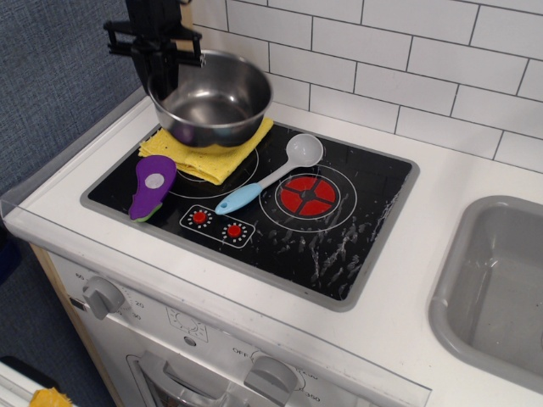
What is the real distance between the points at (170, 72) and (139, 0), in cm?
7.7
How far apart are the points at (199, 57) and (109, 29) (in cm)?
9.5
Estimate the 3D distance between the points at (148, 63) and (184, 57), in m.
0.043
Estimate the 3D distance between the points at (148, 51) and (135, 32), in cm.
2.2
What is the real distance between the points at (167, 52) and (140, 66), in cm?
3.4
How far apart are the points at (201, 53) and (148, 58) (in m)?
0.057
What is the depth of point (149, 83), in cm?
51.1
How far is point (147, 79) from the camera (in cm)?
50.5
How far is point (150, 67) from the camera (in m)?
0.512
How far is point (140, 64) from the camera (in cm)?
49.6
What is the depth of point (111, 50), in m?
0.511
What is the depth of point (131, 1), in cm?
46.0
